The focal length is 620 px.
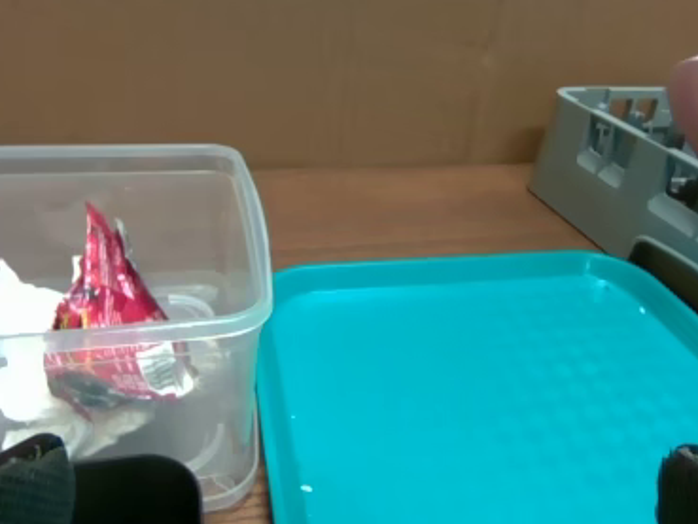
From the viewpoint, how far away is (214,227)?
0.39 meters

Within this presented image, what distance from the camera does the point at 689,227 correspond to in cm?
44.7

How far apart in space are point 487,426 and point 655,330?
16.8 cm

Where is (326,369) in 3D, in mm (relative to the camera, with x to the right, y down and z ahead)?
(-13, 63, 364)

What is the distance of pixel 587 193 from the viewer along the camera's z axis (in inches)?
21.46

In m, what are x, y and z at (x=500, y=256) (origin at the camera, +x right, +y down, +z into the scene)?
(0.115, -0.004, 0.462)

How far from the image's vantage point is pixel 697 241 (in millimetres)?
438

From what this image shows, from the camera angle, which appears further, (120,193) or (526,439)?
(120,193)

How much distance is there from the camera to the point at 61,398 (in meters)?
0.23

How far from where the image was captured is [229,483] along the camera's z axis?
0.28 meters

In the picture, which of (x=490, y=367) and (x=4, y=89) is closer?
(x=490, y=367)

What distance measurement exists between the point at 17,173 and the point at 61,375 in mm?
178

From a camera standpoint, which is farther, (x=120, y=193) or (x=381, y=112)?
(x=381, y=112)

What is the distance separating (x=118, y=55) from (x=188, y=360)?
39.3 centimetres

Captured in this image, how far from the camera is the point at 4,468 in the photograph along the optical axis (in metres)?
0.08

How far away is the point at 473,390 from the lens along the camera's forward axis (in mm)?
356

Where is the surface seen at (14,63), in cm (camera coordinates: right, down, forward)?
(-28.0, -16.7, 51.8)

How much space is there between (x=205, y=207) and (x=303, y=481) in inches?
6.91

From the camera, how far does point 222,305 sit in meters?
0.39

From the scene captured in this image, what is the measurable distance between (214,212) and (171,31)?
234mm

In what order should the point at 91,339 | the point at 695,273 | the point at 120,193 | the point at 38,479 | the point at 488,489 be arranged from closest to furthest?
1. the point at 38,479
2. the point at 91,339
3. the point at 488,489
4. the point at 120,193
5. the point at 695,273

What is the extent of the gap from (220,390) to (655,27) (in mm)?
618

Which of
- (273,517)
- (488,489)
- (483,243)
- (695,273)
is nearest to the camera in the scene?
(273,517)
